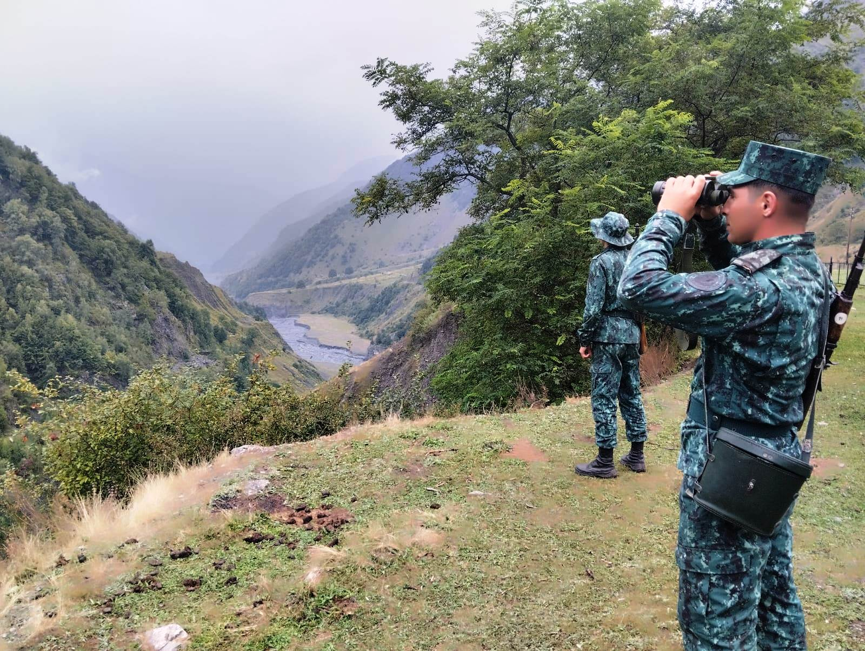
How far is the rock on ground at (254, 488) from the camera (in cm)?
516.0
